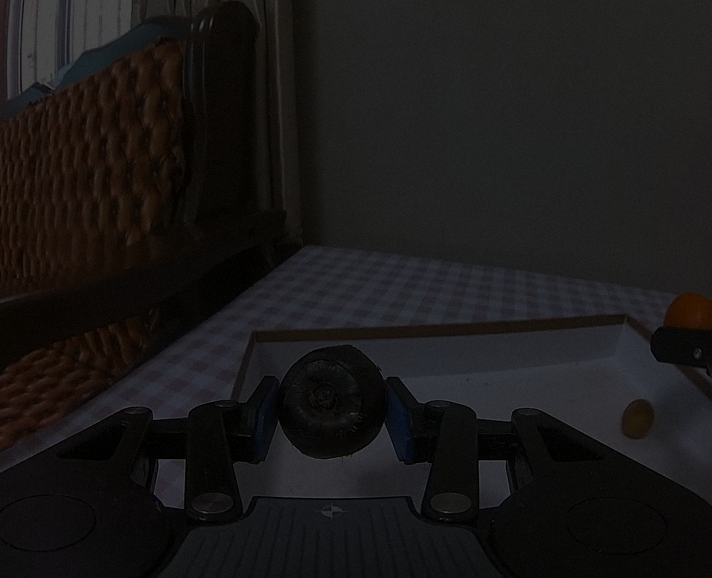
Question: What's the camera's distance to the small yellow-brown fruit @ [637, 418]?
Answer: approximately 22.3 cm

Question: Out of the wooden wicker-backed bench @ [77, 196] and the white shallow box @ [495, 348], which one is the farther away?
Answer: the wooden wicker-backed bench

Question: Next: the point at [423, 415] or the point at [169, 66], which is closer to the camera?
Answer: the point at [423, 415]

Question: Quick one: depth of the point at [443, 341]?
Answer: approximately 29.9 cm

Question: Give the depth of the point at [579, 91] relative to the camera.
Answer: approximately 45.3 cm

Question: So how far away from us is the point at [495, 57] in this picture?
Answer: approximately 48.0 cm

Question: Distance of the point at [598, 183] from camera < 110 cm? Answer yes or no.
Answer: yes

